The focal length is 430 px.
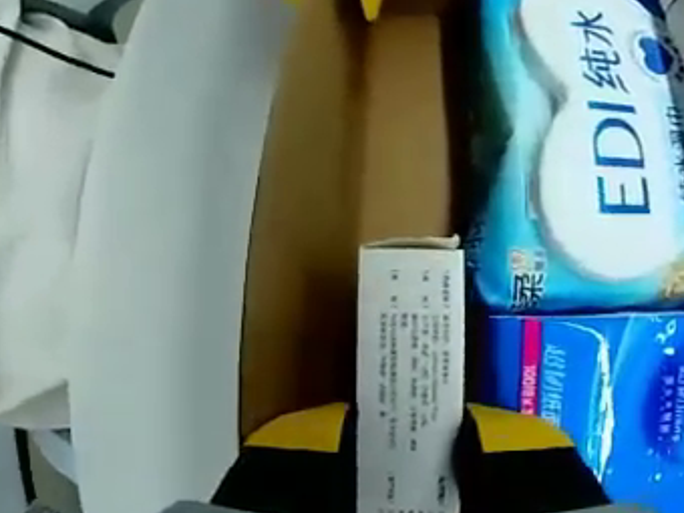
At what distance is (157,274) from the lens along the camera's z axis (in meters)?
0.20

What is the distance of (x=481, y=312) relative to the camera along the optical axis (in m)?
0.12

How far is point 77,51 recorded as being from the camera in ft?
0.81

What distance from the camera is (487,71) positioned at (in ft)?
0.43

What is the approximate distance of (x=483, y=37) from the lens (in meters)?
0.13

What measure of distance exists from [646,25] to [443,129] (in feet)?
0.32

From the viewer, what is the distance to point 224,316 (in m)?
0.19

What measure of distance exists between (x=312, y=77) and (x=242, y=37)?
13.4cm

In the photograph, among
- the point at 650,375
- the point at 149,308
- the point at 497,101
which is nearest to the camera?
the point at 650,375

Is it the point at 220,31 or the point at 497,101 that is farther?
the point at 220,31

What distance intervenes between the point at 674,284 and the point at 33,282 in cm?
31.7

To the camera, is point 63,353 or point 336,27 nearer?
point 336,27

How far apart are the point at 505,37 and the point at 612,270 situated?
0.09 m

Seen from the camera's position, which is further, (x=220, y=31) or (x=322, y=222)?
(x=220, y=31)

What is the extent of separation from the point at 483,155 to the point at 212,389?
0.16 metres

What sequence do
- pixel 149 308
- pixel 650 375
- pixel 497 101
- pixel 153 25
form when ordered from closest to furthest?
1. pixel 650 375
2. pixel 497 101
3. pixel 149 308
4. pixel 153 25

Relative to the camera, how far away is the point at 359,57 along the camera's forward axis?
0.17 metres

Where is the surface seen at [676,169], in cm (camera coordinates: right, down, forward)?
(10.1, -2.4, 9.7)

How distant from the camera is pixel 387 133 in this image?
0.18 meters

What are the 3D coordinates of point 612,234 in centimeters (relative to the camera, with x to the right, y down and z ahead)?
(7.4, -0.5, 9.9)

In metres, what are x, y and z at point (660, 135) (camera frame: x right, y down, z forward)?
(0.097, -0.035, 0.099)

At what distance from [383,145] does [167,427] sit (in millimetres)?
174

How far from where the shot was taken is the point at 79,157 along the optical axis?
22.7cm
